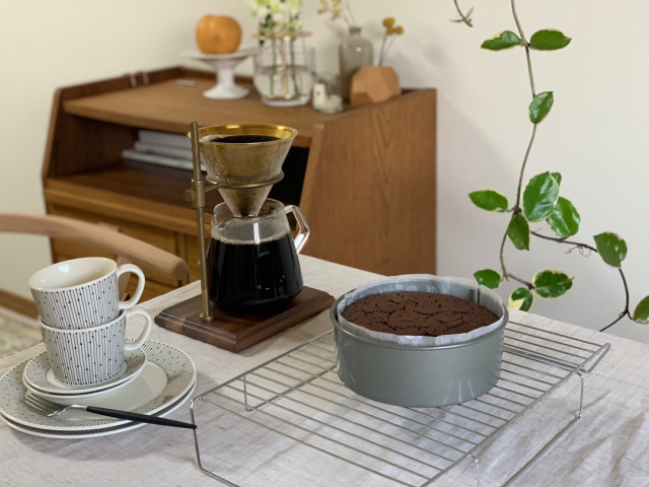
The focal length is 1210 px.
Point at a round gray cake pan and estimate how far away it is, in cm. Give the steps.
Pixel: (419, 367)
Endpoints: (338, 365), (500, 369)
Size in pixels = √((500 − 338)² + (369 − 365)²) = 162 px
True size ≈ 16.1 cm
Distance = focal length × true size / size in pixels = 1210 × 16.1 / 162 = 120.3 cm
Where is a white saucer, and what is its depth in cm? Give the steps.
Pixel: (117, 394)
Endpoints: (37, 395), (165, 383)
Size in pixels = √((165 − 37)² + (395 − 383)²) = 129 px
True size ≈ 14.0 cm
Distance = focal length × true size / size in pixels = 1210 × 14.0 / 129 = 131.3 cm
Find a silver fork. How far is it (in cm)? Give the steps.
Pixel: (113, 413)
Endpoints: (23, 401), (196, 427)
Size in pixels = √((196 − 23)² + (427 − 401)²) = 175 px
True size ≈ 18.6 cm
Distance = focal length × true size / size in pixels = 1210 × 18.6 / 175 = 128.6 cm
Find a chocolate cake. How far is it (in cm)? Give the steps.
Pixel: (417, 315)
Endpoints: (342, 312), (496, 317)
Size in pixels = √((496 − 342)² + (317 − 312)²) = 154 px
True size ≈ 16.2 cm
Distance = focal length × true size / size in pixels = 1210 × 16.2 / 154 = 127.3 cm
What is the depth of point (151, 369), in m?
1.361
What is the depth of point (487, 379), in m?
1.220
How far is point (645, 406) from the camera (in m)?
1.287
